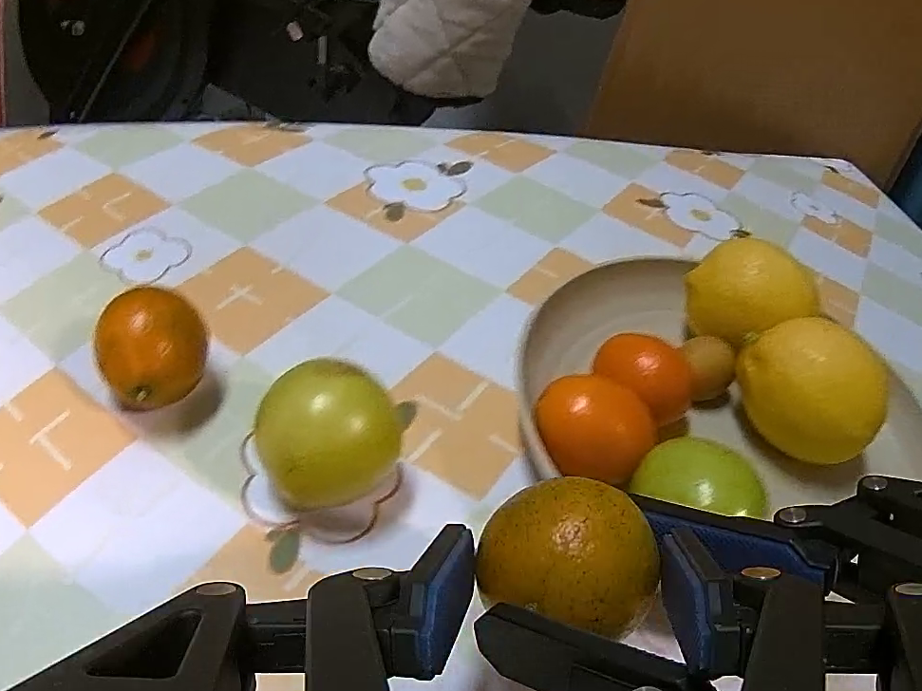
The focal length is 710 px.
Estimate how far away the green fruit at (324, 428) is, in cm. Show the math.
Real size ≈ 4.4 cm
Opposite edges: (294, 367), (359, 497)
Size in pixels = sqrt((359 - 294)^2 + (497 - 367)^2) = 145 px
Distance from the camera = focal length * real size / size in pixels = 710 * 4.4 / 145 = 21.5 cm
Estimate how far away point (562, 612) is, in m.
0.137
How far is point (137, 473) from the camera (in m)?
0.207
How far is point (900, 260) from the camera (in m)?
0.484
